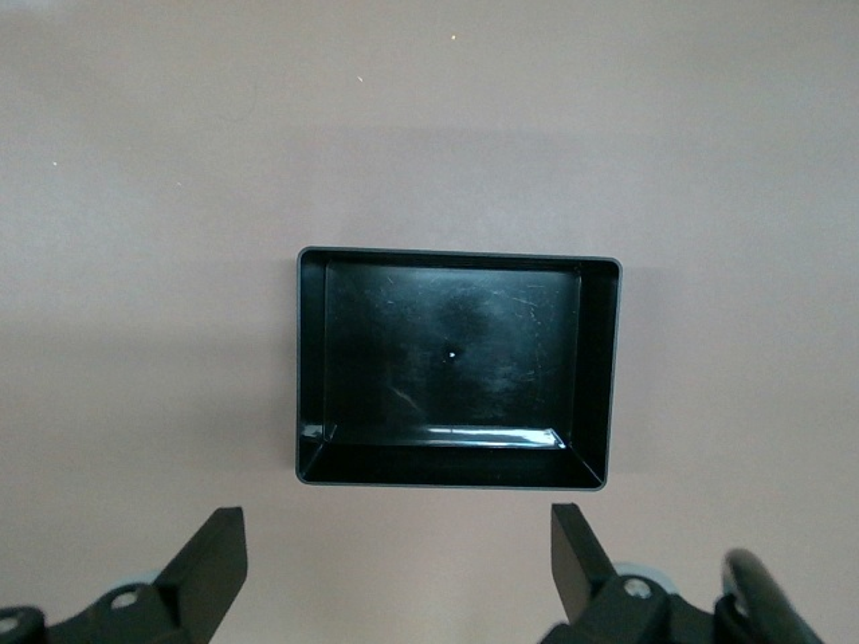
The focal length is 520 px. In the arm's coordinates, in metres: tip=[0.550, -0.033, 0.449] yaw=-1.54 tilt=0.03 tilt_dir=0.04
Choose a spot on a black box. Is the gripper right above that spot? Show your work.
Black box: pixel (450, 464)
Where the gripper would land: (420, 340)
Gap right in the image ≈ 0.032 m
Gap up in the image ≈ -0.138 m
Image right, in the arm's axes = (cos(yaw), sin(yaw)) = (cos(-1.54), sin(-1.54)) = (0.031, -1.000)
Image up, in the arm's axes = (-sin(yaw), cos(yaw)) = (1.000, 0.031)
Move = gap right × image right + gap up × image up = 0.032 × (0.031, -1.000) + (-0.138) × (1.000, 0.031) = (-0.137, -0.036) m
Goal = tip + move = (0.550, -0.033) + (-0.137, -0.036) = (0.413, -0.069) m
Length of the move = √((-0.137)² + (-0.036)²) = 0.142 m
Lined up (within 0.02 m)? 0.142 ≥ 0.02, so no
